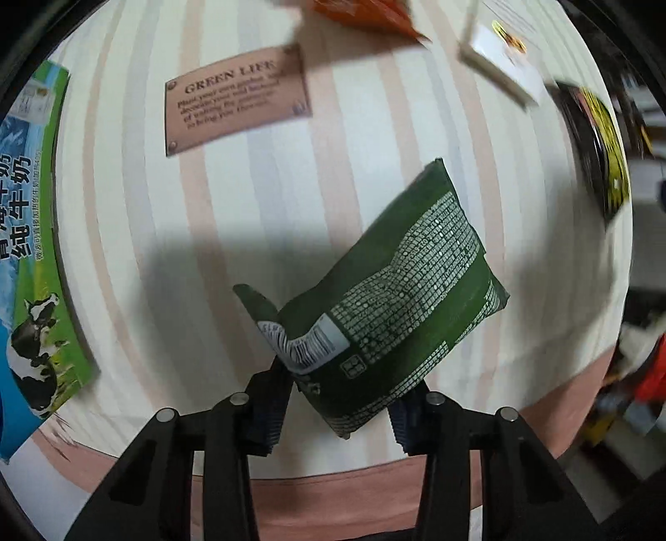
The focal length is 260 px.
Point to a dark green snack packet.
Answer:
(399, 300)

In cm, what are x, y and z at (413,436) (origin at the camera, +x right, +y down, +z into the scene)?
(2.6, 5.0, 6.9)

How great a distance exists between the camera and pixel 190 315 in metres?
0.11

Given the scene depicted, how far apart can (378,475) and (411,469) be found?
0.086 ft

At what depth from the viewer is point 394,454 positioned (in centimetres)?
14.7

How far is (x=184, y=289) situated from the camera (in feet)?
0.35

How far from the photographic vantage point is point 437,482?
0.144 ft

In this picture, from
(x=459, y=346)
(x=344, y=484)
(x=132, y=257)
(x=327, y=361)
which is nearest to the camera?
(x=327, y=361)

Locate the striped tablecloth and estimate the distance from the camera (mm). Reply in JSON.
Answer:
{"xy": [137, 232], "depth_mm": 98}

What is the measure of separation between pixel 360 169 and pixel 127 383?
0.19 meters

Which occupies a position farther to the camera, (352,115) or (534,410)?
(534,410)

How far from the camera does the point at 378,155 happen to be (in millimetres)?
99

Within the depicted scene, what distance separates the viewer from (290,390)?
9.8cm

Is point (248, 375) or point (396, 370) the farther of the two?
point (248, 375)

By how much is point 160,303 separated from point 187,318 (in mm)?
17

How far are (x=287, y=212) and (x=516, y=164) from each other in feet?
0.41

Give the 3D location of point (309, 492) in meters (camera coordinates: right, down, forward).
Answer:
(-0.020, 0.172, 0.155)

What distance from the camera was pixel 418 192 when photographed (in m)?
0.10

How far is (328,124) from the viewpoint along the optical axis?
9.4 centimetres
